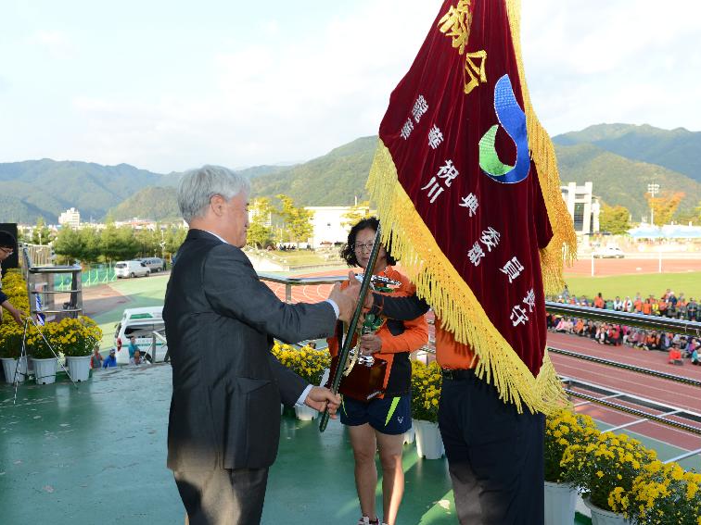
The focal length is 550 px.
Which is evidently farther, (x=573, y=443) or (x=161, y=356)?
(x=161, y=356)

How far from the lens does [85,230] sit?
64.8 meters

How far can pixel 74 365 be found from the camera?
5964 millimetres

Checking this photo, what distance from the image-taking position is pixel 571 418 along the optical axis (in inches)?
108

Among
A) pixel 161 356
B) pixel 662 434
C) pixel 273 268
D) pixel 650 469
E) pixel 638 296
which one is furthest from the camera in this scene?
pixel 273 268

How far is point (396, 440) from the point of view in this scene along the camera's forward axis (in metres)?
2.56

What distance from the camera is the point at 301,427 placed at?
439 cm

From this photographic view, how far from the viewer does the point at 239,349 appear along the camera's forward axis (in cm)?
163

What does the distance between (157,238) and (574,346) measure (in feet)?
213

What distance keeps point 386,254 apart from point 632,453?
1427 millimetres

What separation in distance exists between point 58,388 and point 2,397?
1.63 feet

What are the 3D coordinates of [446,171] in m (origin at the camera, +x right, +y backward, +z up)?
(0.29, -1.68, 0.28)

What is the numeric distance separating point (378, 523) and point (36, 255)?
9.95 meters

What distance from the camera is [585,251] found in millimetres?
62926

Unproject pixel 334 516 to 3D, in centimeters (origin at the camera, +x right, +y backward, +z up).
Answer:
(-9, -298, -137)

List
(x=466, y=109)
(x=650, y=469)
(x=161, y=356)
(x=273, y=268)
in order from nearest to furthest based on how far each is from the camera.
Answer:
(x=466, y=109) → (x=650, y=469) → (x=161, y=356) → (x=273, y=268)

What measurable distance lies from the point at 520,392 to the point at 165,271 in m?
61.3

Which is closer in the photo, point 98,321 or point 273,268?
point 98,321

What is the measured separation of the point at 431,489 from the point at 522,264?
207 cm

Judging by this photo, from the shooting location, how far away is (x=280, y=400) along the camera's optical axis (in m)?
1.83

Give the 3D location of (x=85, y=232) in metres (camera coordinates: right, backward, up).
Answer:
(-30.44, -64.22, 3.42)

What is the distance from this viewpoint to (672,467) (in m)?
2.28

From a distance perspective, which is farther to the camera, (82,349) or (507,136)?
(82,349)
